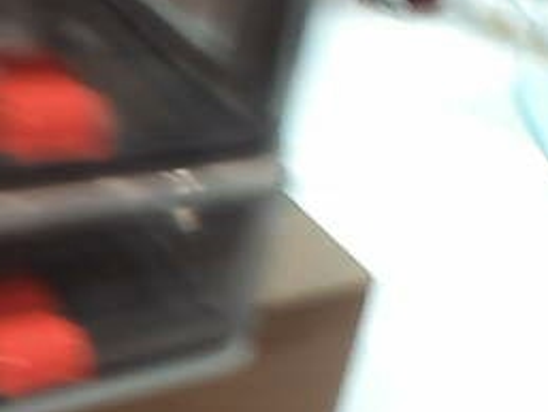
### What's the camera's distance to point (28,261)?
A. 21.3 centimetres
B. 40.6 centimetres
A

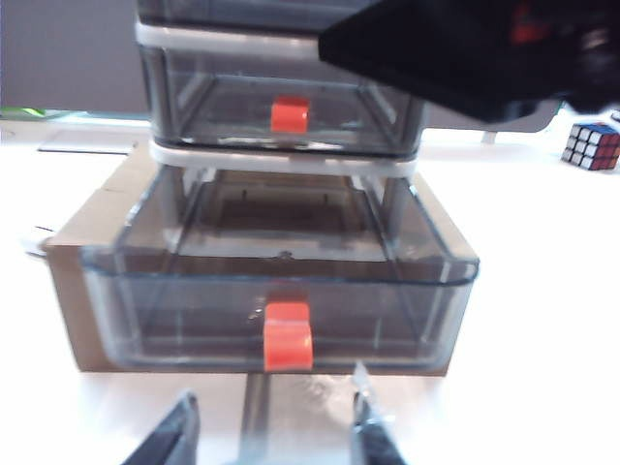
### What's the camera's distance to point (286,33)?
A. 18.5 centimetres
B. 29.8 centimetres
A

